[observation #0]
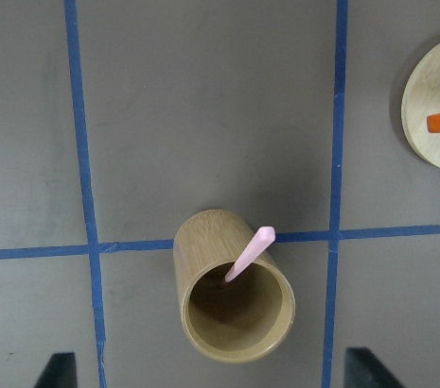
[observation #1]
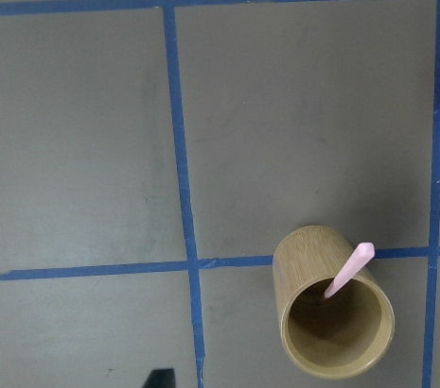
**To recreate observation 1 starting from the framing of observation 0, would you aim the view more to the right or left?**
Left.

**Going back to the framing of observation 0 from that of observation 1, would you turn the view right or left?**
Right.

